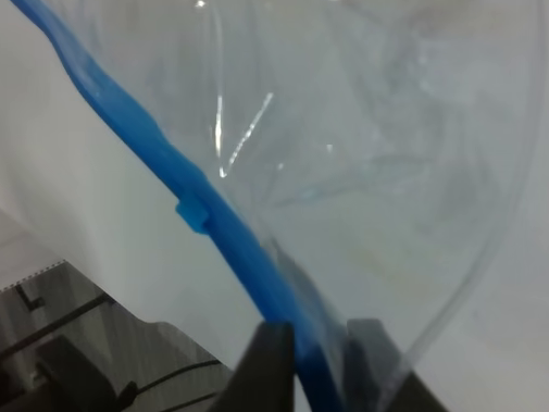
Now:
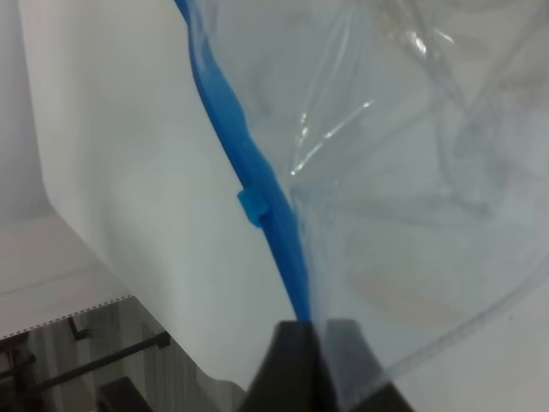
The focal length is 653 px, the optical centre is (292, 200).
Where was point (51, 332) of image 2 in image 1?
[4, 305]
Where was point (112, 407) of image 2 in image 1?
[52, 369]
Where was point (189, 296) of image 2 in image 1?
[112, 248]
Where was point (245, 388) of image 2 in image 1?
[180, 330]
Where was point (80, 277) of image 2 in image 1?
[16, 246]
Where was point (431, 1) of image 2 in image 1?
out of view
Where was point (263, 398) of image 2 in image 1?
on the gripper
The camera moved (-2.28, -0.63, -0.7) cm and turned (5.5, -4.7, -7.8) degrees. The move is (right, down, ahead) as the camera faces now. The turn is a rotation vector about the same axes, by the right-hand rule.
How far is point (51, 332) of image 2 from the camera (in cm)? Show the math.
Same point in image 1: (4, 305)
Lens distortion: small
Without the rotation = (4, 305) rotated by (-5.5, 4.7, 7.8) degrees = (46, 330)
Shift in x = 46 - 51 = -5 px, too small to triangulate
Depth by eye ~ 339.5 cm
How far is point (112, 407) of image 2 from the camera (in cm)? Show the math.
Same point in image 1: (52, 369)
Lens distortion: small
Without the rotation = (52, 369) rotated by (-5.5, 4.7, 7.8) degrees = (81, 401)
Shift in x = 81 - 112 = -31 px
Pixels from centre = 81 - 292 = -211 px
Depth = (focal length * move right - pixels from centre * move ahead) / shift = (653 * (-2.28) - (-211) * (-0.7)) / (-31) = (-1488.84 - 147.7) / (-31) = -1636.54 / (-31) = 52.8 cm
